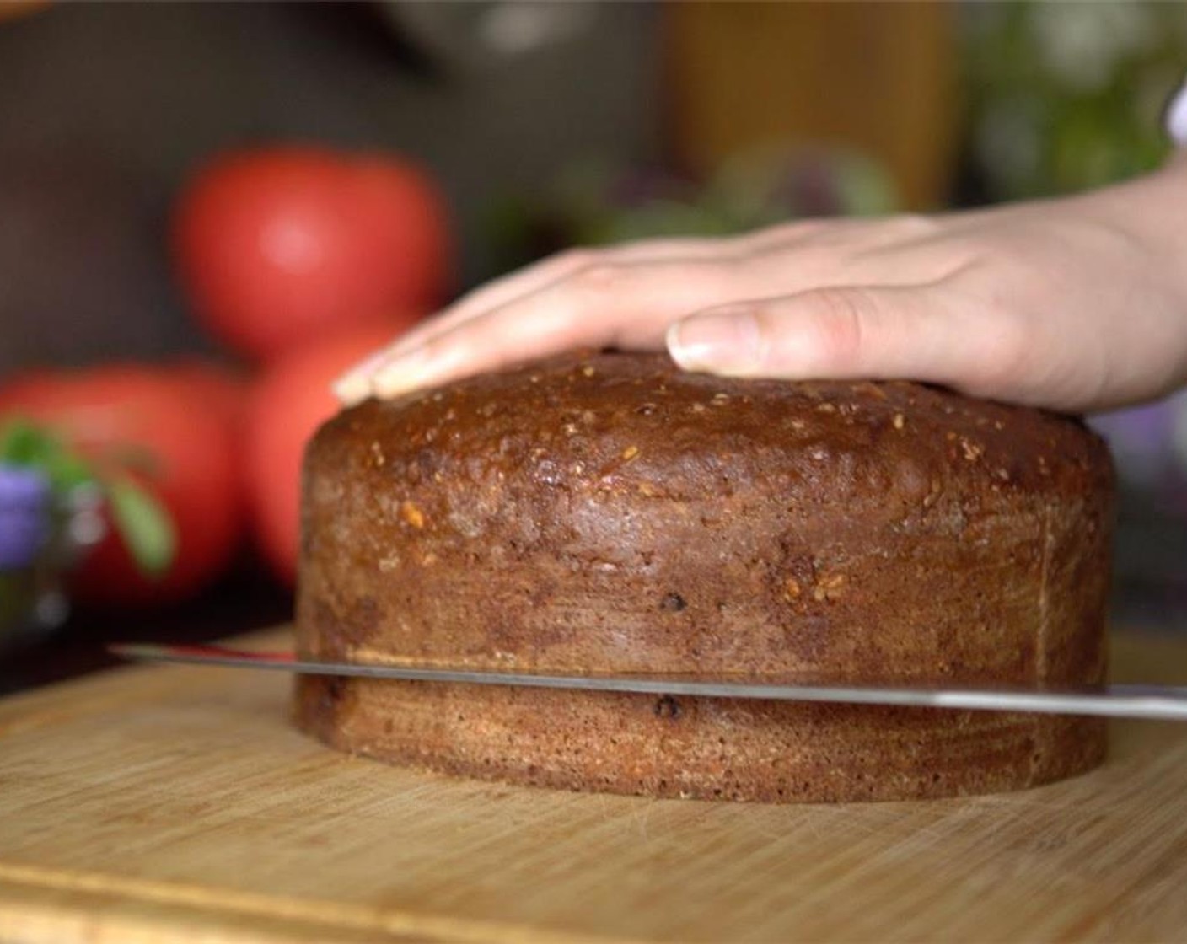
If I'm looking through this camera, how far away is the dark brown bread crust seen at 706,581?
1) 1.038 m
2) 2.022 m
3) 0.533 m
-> 3
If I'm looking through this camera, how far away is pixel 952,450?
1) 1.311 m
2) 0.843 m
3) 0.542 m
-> 3
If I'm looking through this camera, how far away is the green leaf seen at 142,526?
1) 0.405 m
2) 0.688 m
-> 2
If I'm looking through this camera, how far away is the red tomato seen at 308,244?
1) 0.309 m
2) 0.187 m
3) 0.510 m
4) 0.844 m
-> 4
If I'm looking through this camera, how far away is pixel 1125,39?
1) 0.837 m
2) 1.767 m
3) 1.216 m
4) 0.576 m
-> 3
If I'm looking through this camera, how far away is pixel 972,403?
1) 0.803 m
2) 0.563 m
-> 2
